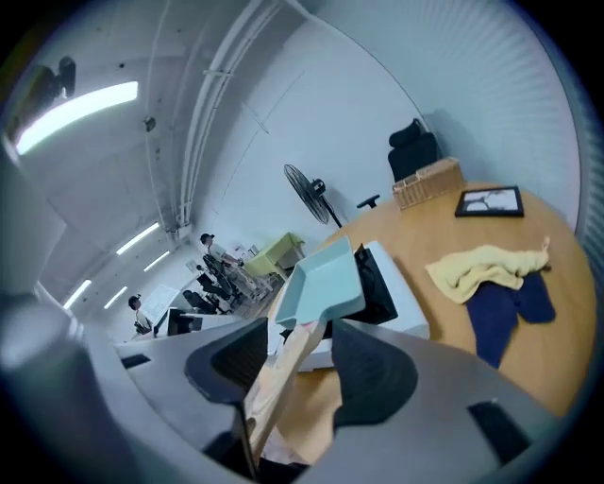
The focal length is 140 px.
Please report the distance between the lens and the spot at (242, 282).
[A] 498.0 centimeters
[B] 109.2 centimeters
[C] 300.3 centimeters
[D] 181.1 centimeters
C
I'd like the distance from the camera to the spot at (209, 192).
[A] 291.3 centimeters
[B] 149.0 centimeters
A
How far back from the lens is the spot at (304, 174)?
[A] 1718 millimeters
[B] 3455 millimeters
A
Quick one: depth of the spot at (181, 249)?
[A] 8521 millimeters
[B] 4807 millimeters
B
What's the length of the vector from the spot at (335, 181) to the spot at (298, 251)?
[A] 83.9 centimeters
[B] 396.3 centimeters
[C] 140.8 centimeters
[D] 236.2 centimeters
C
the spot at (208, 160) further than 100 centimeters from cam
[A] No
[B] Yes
B
